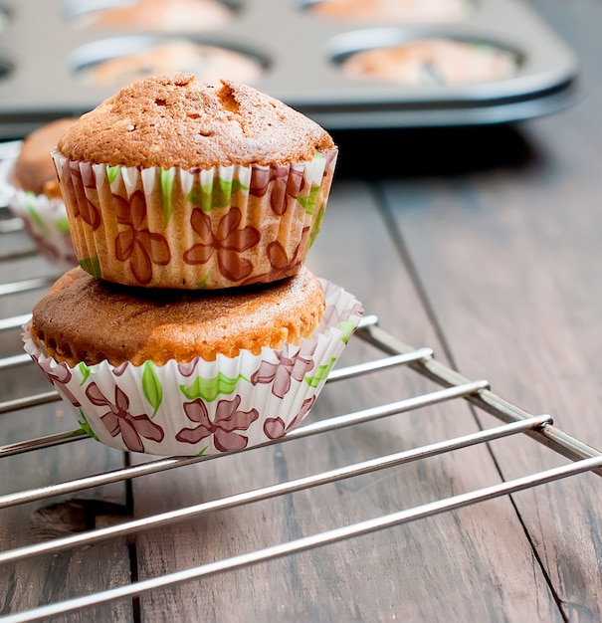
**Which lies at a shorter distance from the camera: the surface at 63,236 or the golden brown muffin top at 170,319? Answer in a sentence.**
The golden brown muffin top at 170,319 is closer.

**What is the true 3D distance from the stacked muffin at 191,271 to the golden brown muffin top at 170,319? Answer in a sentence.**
My estimate is 12 millimetres.

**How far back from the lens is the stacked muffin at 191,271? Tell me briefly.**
Looks like 304 millimetres.

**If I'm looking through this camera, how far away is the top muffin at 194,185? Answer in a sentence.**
That's 293 millimetres.

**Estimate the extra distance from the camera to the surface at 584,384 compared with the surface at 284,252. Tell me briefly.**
Estimated 68 millimetres.

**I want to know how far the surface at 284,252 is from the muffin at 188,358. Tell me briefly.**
35 millimetres or so.

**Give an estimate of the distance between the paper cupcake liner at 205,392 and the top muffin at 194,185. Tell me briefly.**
Somewhere around 47 millimetres.

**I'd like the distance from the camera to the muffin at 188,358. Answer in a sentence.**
The camera is 297 millimetres from the muffin at 188,358.

